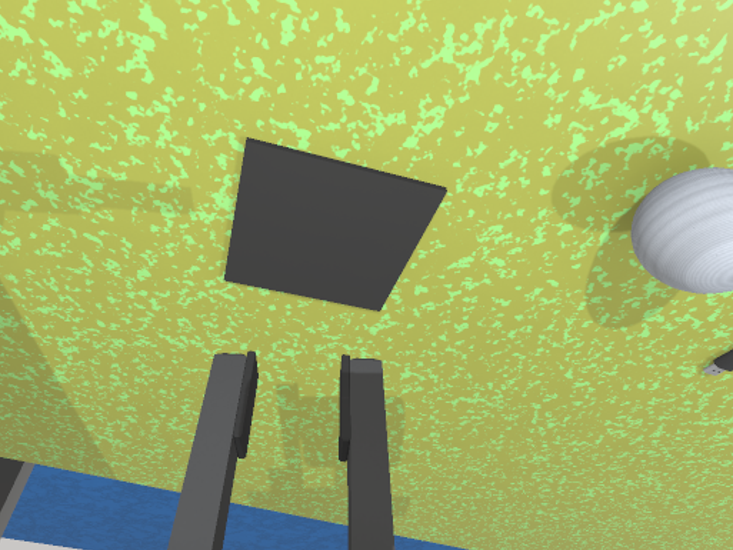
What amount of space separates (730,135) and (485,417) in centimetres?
19.7

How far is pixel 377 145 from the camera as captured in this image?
0.156 meters

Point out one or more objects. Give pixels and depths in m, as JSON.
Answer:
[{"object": "ball", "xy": [710, 230], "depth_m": 0.142}, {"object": "tile", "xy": [325, 226], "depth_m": 0.178}]

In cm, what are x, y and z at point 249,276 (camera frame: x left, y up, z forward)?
(5.0, 0.0, 19.7)

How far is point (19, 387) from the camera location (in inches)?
10.59

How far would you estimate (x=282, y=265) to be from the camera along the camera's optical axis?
193 millimetres

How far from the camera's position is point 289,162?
0.514ft

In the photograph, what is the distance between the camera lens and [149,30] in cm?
12.7

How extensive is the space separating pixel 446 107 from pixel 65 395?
27.2 cm

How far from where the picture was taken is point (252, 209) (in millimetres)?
171

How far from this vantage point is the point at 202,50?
0.131 meters

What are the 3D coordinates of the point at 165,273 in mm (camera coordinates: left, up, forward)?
(87, 1, 199)

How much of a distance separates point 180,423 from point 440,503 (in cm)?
23.5

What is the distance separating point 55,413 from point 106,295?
0.141 meters

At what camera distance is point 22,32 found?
12.6 cm
